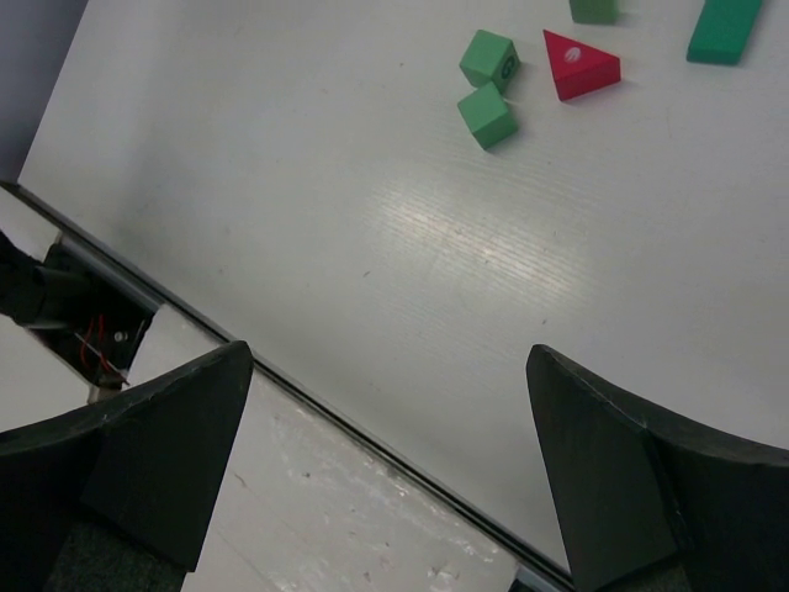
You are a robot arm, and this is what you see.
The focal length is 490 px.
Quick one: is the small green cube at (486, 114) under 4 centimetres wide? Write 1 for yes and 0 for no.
1

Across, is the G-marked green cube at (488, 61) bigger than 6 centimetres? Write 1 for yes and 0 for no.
0

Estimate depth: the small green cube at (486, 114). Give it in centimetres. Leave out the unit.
33.7

